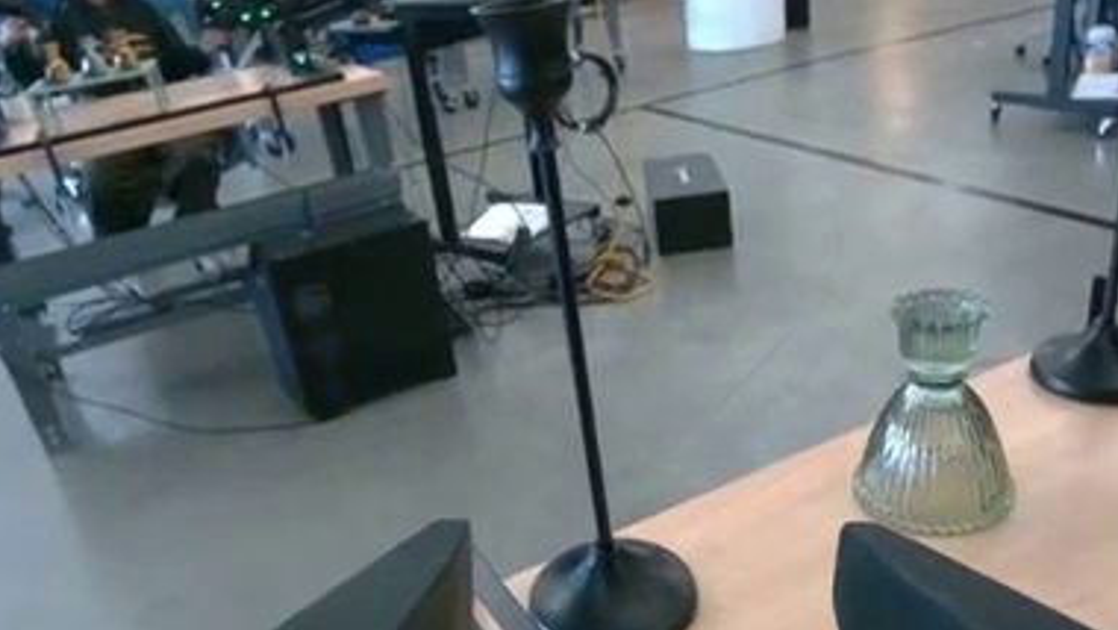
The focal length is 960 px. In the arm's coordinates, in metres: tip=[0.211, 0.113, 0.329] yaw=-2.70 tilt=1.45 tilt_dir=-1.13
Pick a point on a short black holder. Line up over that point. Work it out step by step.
Short black holder: at (616, 593)
Spot straight below the gripper: below the image
Gap right in the image ≈ 0.000 m
Gap up in the image ≈ 0.207 m
Image right, in the arm's axes = (cos(yaw), sin(yaw)) = (cos(-2.70), sin(-2.70)) = (-0.904, -0.427)
Image up, in the arm's axes = (-sin(yaw), cos(yaw)) = (0.427, -0.904)
Move = gap right × image right + gap up × image up = 0.000 × (-0.904, -0.427) + 0.207 × (0.427, -0.904) = (0.088, -0.187) m
Target = tip + move = (0.211, 0.113) + (0.088, -0.187) = (0.299, -0.074) m
Distance to move = √(0.088² + (-0.187)²) = 0.207 m
Lined up before moving (within 0.02 m)? 0.207 ≥ 0.02, so no
